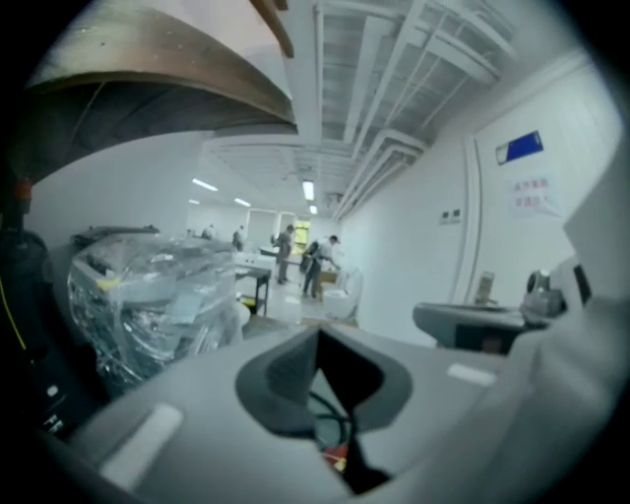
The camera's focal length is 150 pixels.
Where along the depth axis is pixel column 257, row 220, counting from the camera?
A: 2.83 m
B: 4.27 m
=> B
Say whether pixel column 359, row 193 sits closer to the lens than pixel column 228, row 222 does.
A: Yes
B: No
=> A
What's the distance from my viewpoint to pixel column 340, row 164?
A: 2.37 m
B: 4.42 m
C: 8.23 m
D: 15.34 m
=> A
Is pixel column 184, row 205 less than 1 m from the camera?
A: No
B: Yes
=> A
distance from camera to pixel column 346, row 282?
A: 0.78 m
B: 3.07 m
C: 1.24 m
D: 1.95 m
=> B
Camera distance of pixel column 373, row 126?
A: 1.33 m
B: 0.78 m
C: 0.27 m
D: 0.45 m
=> A
